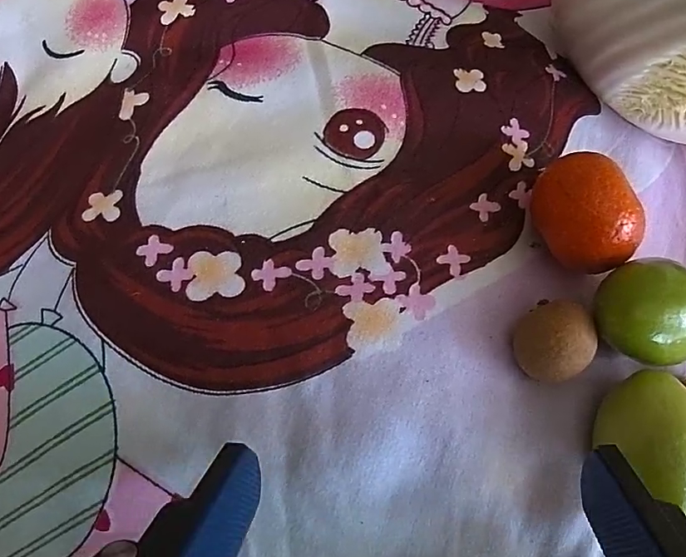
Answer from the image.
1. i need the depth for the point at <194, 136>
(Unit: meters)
0.155m.
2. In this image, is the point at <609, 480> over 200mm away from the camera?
No.
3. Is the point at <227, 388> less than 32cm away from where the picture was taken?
Yes.
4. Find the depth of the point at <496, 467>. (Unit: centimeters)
14.0cm.
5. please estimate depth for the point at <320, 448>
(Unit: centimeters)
13.4cm.
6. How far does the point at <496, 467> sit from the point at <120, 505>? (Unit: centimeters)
11.0cm.
